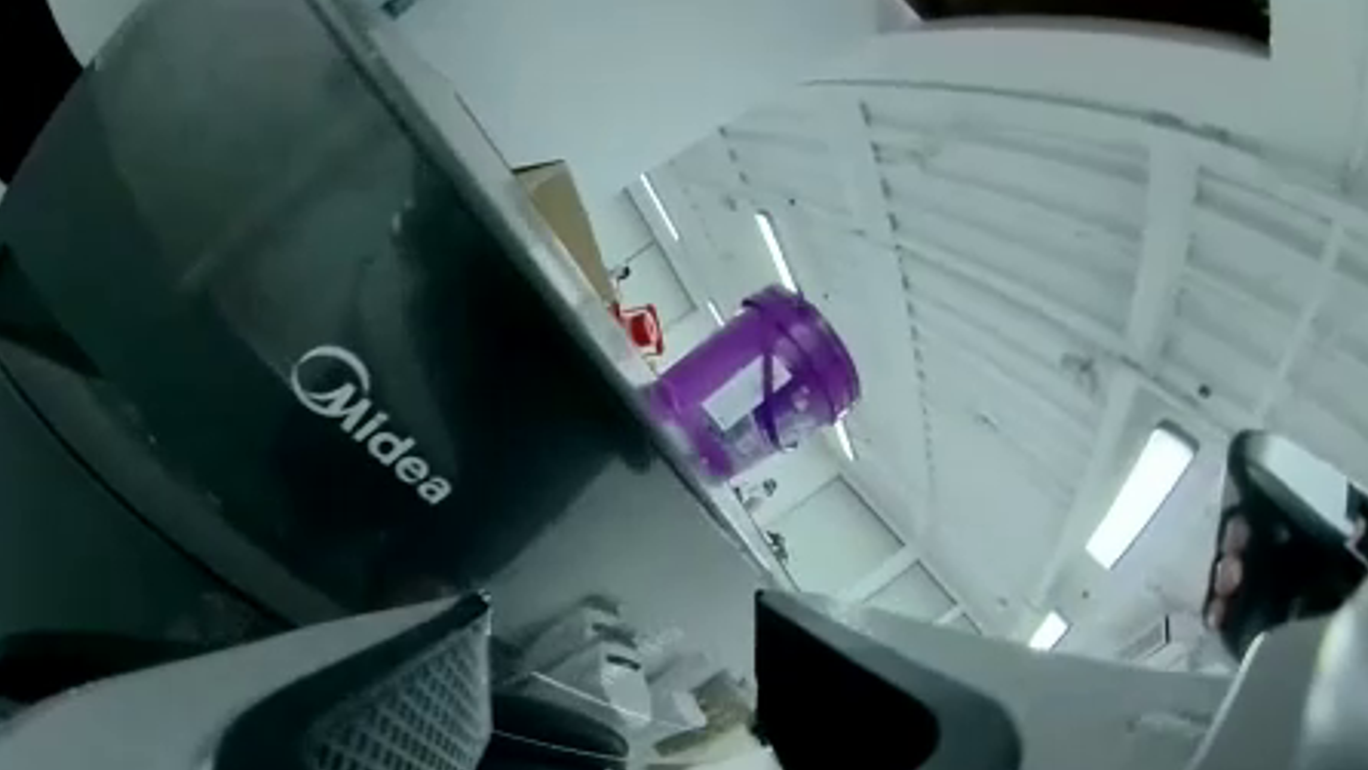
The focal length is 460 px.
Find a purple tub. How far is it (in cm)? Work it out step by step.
Pixel: (749, 375)
Opposite edges: (710, 332), (800, 441)
Apparent size = sqrt((800 - 710)**2 + (441 - 332)**2) = 141 px
Real size ~ 14.3 cm
Distance from the camera = focal length * real size / apparent size = 460 * 14.3 / 141 = 46.7 cm
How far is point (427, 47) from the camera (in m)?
1.094
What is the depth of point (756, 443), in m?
0.443
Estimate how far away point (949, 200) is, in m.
2.155
